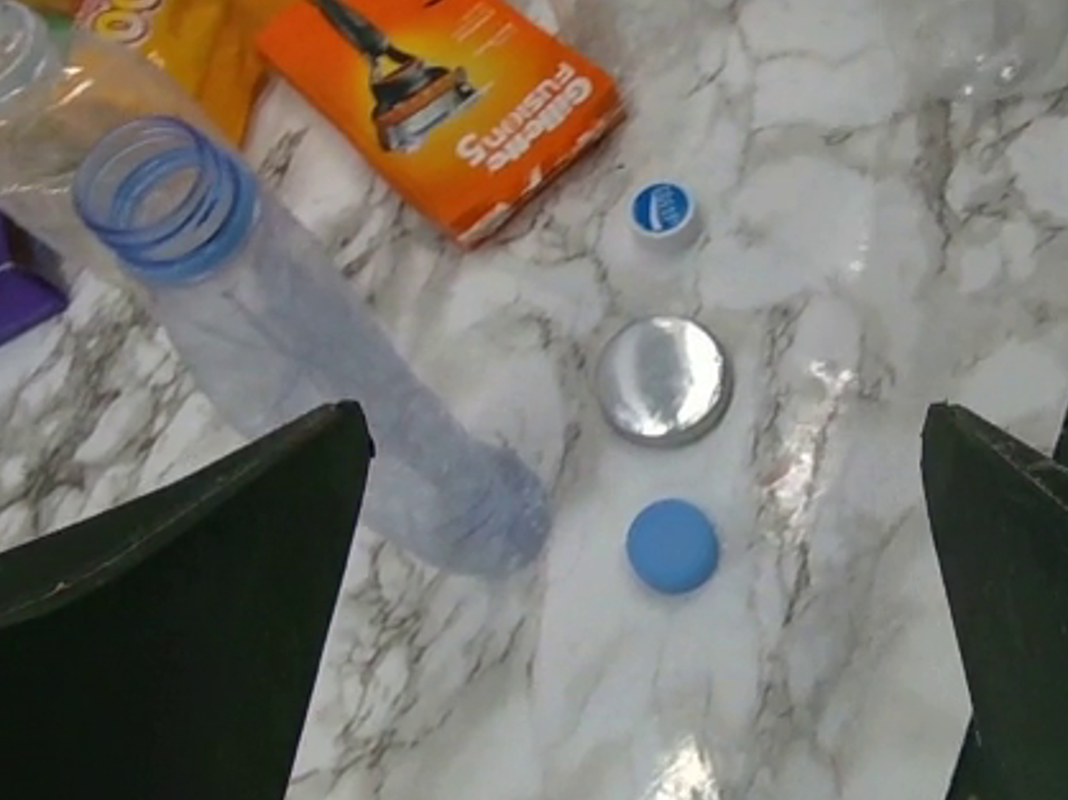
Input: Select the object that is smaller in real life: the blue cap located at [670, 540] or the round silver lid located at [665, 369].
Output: blue cap
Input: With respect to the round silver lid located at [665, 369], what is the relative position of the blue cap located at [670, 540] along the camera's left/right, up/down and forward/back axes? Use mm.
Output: right 2, down 59, back 35
